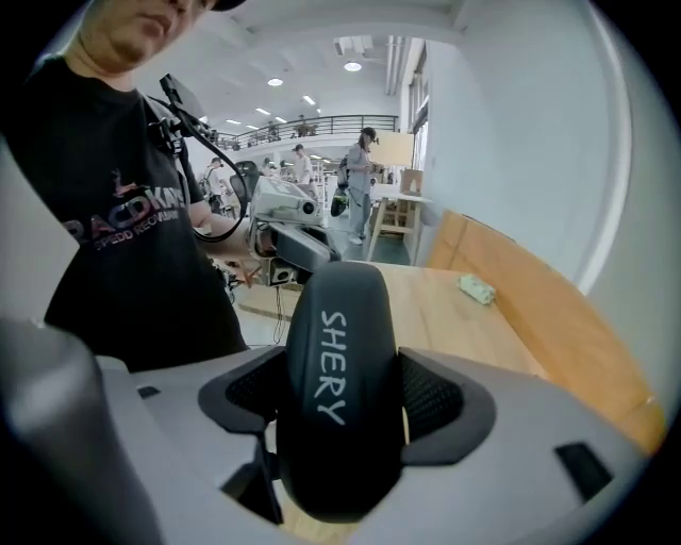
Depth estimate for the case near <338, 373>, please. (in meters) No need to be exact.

0.08 metres

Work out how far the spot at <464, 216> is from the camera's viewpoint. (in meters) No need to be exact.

0.92 metres

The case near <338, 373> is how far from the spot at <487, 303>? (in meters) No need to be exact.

0.80 metres

